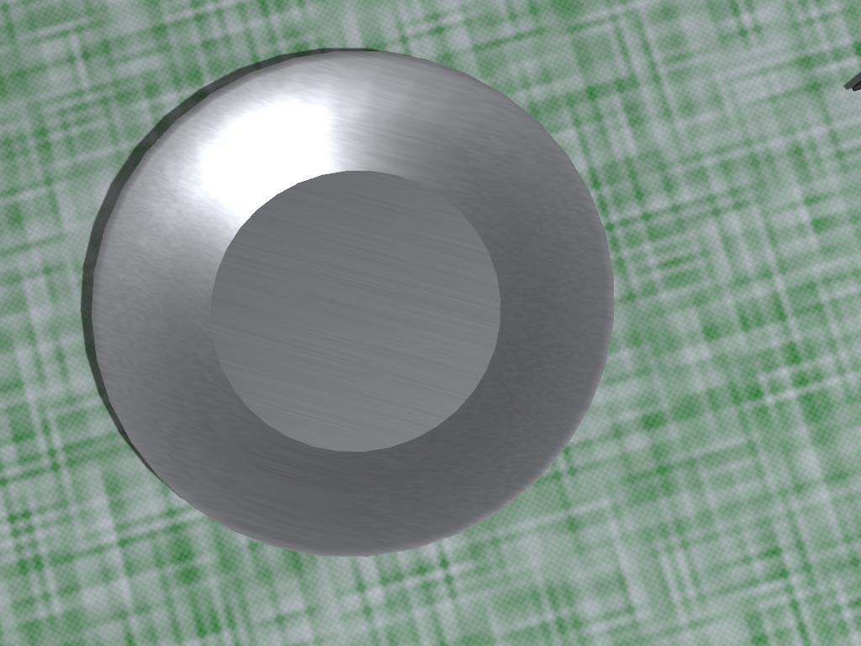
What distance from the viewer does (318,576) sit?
782 millimetres

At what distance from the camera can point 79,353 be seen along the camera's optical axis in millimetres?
805

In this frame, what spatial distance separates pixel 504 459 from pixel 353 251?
0.09 m

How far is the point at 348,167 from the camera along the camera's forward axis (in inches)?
32.02

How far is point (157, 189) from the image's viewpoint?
0.80 m

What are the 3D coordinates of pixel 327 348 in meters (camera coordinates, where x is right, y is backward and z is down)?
(-0.036, -0.798, 0.009)

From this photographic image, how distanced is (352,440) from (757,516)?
5.53 inches

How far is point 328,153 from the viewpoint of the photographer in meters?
0.81

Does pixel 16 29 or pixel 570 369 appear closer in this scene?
pixel 570 369

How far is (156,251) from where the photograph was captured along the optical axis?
799mm

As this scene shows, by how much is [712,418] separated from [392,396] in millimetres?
110

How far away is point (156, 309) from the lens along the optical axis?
31.30 inches

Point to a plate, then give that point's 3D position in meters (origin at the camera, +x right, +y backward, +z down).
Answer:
(352,304), at (-0.027, -0.801, -0.007)

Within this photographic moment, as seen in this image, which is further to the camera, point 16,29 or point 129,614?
point 16,29

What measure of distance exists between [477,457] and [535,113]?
0.424 feet

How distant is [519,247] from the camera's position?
799mm

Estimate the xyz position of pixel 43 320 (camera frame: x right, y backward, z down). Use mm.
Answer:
(-136, -808, -1)
